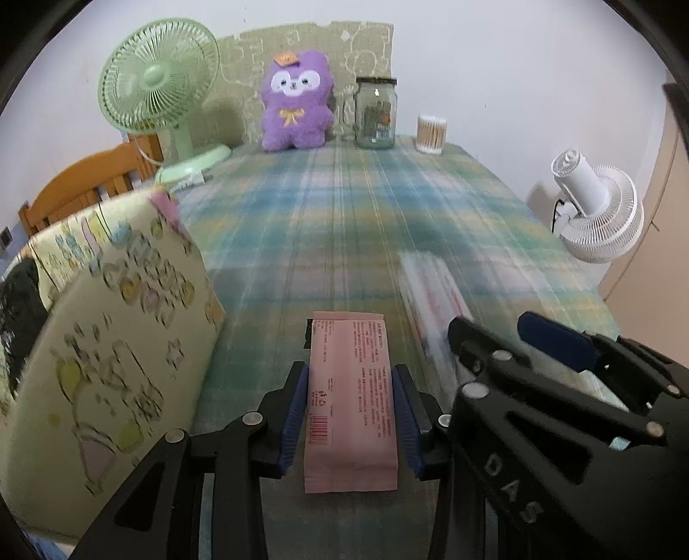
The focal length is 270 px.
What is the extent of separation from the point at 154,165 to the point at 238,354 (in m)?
0.64

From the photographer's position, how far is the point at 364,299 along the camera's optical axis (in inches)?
7.05

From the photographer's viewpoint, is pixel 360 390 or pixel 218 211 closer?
pixel 360 390

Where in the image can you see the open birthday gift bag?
(107, 344)

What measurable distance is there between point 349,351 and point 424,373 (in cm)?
4.7

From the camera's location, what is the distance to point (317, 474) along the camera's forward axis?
0.307 ft

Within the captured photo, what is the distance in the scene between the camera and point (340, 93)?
434mm

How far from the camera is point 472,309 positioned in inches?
6.78

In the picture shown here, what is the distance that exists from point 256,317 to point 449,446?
141 millimetres

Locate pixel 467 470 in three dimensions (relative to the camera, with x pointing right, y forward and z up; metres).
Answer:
(0.031, 0.052, -0.043)

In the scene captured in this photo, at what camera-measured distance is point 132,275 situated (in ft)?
0.25

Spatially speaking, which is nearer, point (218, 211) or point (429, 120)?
point (218, 211)

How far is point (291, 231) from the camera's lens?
0.24 m

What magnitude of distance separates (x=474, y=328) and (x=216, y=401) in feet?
0.46

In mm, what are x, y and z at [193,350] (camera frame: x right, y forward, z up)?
(-80, 121, -26)

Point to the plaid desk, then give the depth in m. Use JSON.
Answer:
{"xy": [344, 224], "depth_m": 0.243}

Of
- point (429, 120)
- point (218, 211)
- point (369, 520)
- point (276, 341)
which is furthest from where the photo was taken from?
point (429, 120)

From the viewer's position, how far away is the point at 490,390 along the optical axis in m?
0.06

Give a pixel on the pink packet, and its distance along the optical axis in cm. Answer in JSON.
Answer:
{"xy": [351, 400], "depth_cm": 11.0}

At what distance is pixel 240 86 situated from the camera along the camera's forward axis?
39.7 cm
